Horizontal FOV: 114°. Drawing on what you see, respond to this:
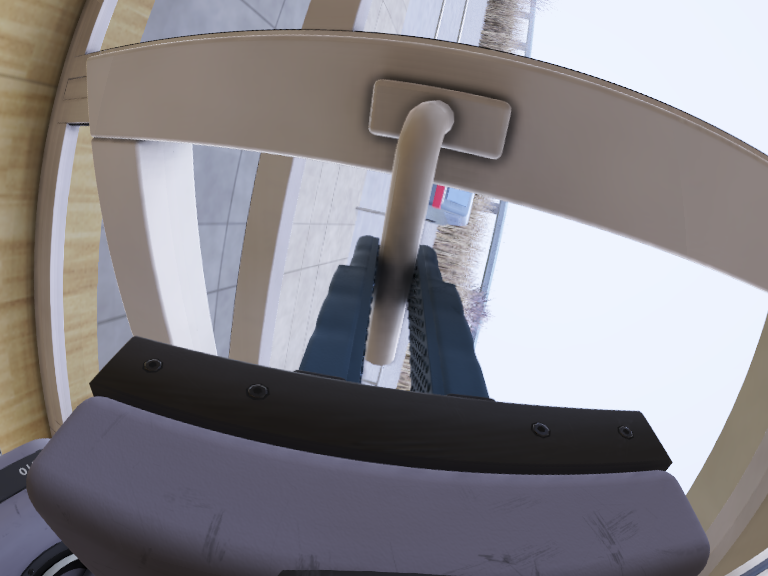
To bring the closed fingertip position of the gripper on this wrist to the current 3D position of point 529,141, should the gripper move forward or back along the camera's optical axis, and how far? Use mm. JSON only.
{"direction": "back", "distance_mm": 32}

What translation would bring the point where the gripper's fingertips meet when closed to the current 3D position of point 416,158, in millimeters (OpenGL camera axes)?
(8, 37, 61)

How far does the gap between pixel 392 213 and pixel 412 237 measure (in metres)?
0.014

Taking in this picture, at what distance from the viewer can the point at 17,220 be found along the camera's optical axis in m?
0.834

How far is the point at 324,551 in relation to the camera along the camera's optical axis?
4.4 centimetres

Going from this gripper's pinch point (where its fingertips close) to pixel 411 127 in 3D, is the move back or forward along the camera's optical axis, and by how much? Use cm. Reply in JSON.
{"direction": "back", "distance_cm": 6.3}

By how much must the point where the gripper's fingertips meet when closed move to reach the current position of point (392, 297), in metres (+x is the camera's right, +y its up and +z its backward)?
(-0.001, -0.019, 0.025)

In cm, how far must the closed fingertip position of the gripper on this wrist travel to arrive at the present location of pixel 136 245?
25.2

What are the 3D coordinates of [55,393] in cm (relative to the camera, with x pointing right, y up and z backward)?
(-118.3, -38.0, -100.1)

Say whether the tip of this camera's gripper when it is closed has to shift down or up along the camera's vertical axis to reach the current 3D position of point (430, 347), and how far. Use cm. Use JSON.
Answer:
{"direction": "down", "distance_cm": 3.3}

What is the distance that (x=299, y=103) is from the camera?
200 millimetres

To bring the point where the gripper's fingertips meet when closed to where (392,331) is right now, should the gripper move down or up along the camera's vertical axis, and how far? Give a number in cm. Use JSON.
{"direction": "down", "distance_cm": 3.7}

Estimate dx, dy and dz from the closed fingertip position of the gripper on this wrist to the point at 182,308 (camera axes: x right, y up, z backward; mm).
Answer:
(-215, -36, -158)

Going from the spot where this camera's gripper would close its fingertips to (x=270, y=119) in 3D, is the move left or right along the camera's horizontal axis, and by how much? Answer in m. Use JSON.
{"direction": "left", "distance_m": 0.073}

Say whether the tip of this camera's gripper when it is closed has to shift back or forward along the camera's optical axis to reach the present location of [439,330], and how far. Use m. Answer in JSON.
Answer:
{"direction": "back", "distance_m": 0.083}

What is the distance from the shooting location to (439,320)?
130 millimetres

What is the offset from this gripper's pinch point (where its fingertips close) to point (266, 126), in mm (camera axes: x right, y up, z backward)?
(-76, 83, -5)

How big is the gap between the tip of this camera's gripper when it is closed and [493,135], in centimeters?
8.4

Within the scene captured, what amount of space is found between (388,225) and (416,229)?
1.2 cm

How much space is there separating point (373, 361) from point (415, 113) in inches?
5.00
